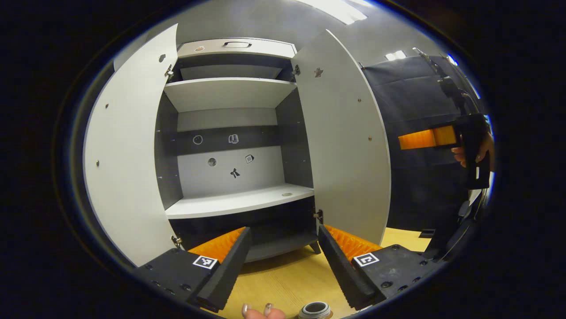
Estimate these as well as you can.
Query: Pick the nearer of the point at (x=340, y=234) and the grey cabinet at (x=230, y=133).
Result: point at (x=340, y=234)
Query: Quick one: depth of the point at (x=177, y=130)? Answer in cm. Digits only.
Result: 50.6
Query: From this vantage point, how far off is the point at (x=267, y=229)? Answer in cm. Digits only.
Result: 57.0
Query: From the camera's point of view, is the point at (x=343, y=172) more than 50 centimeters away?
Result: no
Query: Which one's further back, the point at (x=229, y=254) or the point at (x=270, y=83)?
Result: point at (x=270, y=83)
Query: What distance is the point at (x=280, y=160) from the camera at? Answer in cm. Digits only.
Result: 72.6
